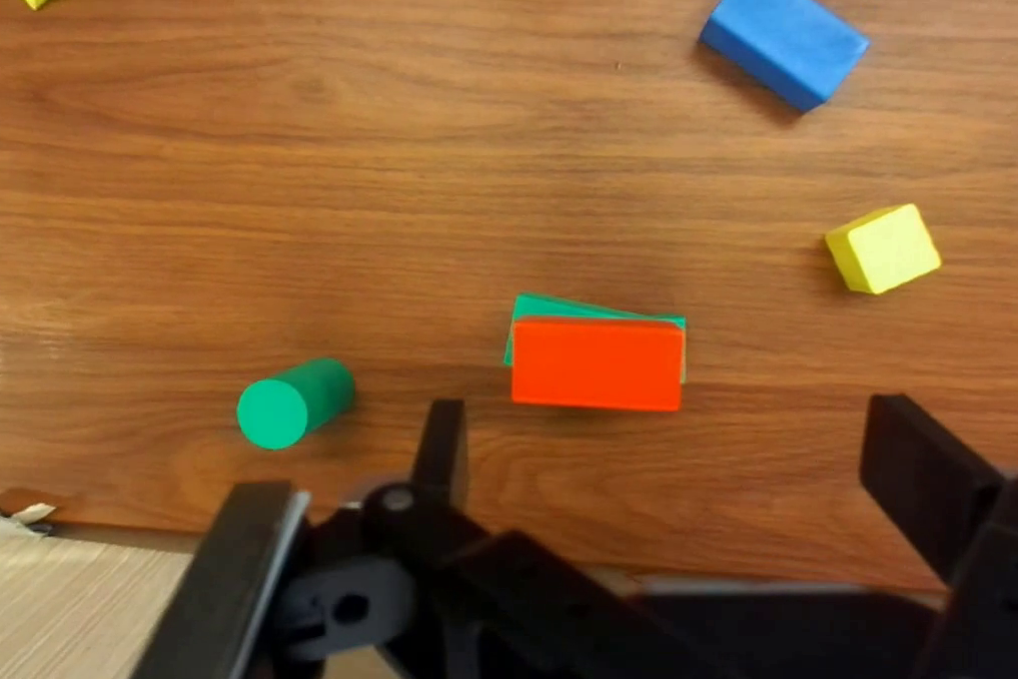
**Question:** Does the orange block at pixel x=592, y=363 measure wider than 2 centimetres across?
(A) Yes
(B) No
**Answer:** A

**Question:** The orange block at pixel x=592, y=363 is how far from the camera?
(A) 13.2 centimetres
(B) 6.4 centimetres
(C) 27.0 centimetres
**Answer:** C

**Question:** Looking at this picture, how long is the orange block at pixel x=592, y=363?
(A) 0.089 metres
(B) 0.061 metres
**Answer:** B

